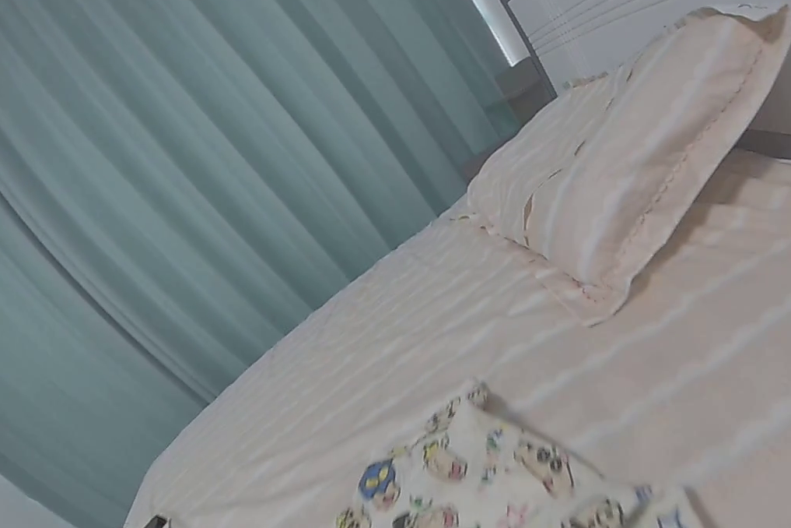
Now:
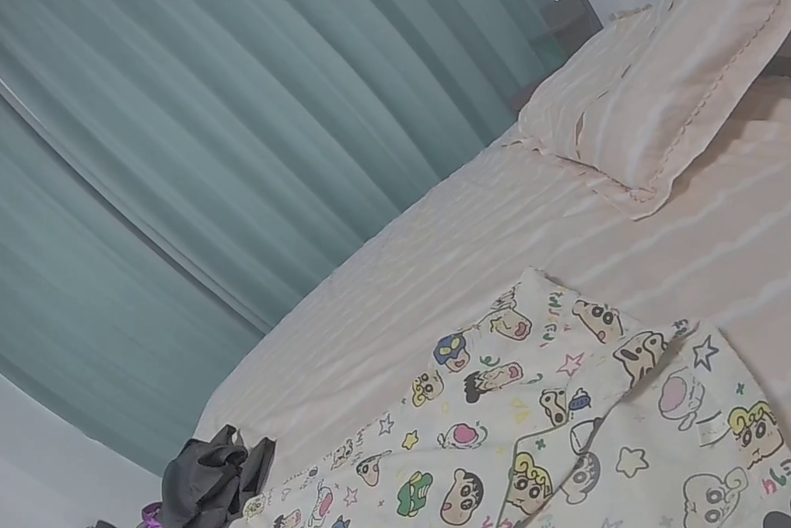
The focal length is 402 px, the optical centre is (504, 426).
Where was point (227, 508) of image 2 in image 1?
out of view
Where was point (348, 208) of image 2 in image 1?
[298, 276]
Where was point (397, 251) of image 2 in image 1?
[339, 332]
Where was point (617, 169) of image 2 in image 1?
[569, 262]
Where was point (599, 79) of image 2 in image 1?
[551, 157]
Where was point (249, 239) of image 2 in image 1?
[194, 303]
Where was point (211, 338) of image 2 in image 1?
[153, 405]
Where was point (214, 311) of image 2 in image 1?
[157, 376]
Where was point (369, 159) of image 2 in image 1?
[318, 226]
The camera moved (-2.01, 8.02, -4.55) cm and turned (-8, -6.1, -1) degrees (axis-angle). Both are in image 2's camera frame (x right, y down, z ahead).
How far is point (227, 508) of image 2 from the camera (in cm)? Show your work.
Match in image 1: out of view, so can't triangulate
Depth: about 62.8 cm
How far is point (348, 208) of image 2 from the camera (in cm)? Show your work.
Match in image 1: (298, 276)
Lens distortion: too large to triangulate
Depth: about 139.7 cm
